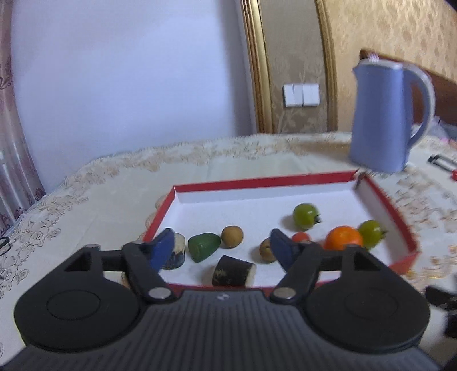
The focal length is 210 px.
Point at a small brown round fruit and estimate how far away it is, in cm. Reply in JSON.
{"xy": [232, 235], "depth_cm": 24.2}
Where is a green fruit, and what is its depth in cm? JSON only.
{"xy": [305, 214], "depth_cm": 24.8}
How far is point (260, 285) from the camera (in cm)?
19.6
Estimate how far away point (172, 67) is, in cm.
80.0
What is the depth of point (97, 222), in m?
0.333
